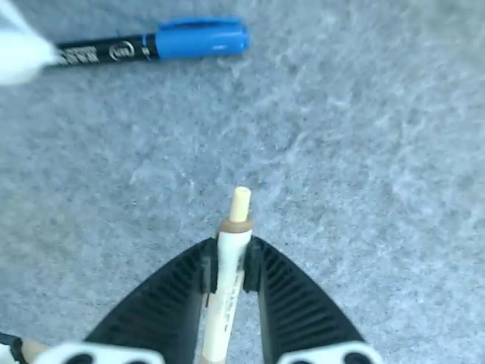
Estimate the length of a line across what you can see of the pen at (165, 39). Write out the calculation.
Real size ~ 8.9 cm
Edges: (57, 46), (248, 34)
Size in the image = sqrt((248 - 57)**2 + (46 - 34)**2) = 191 px
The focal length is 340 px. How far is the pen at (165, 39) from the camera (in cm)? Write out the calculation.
Depth = focal length * real size / size in the image = 340 * 8.9 / 191 = 15.8 cm
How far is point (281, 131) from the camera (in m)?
0.17
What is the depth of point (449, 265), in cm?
20.1
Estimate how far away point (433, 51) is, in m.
0.16
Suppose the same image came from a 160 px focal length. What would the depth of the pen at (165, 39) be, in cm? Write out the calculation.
Depth = focal length * real size / size in the image = 160 * 8.9 / 191 = 7.5 cm
